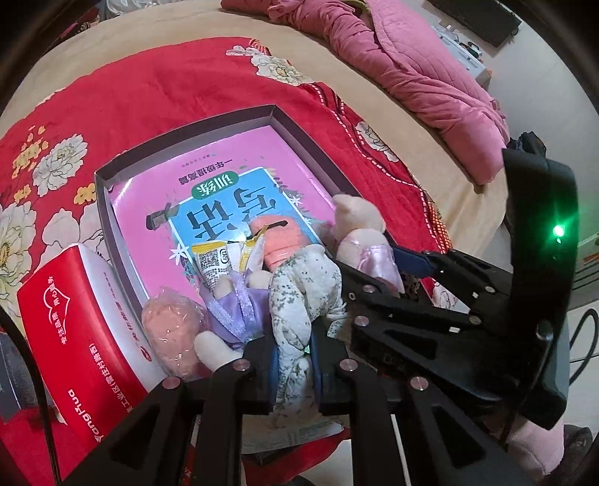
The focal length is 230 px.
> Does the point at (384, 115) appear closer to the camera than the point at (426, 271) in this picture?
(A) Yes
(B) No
(B)
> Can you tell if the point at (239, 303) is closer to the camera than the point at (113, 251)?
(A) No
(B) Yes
(B)
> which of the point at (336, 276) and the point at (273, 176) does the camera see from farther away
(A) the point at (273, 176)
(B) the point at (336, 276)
(A)
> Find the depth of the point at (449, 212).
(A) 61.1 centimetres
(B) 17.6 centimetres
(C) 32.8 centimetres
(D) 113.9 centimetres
(C)
